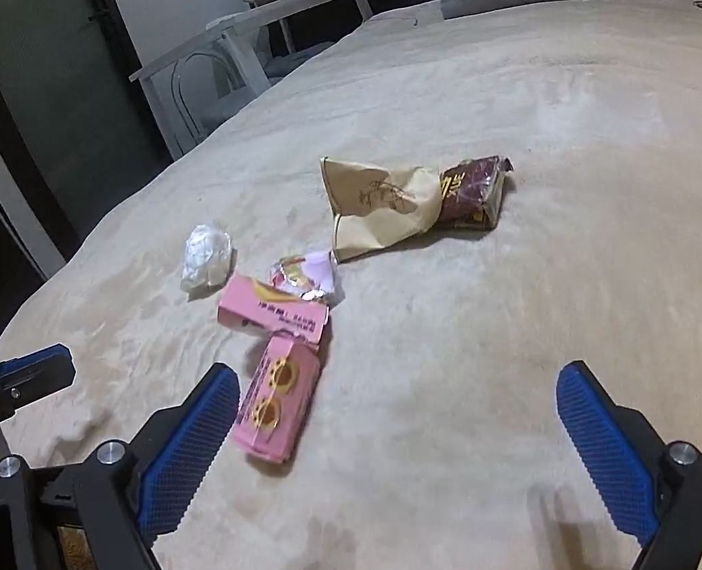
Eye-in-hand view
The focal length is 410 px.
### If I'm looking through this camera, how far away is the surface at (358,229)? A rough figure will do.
I'd say 0.30 meters.

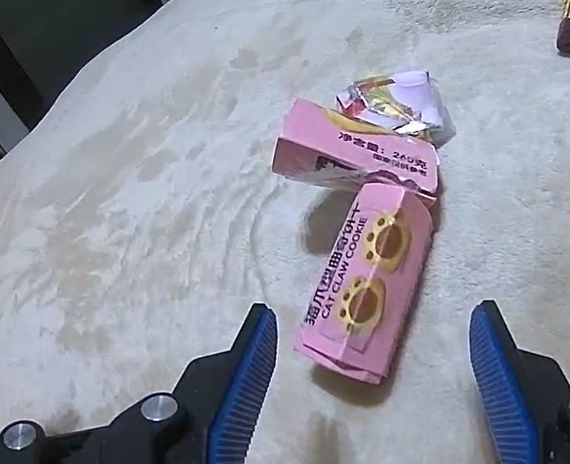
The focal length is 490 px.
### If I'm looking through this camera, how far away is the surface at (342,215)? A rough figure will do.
I'd say 0.22 meters.

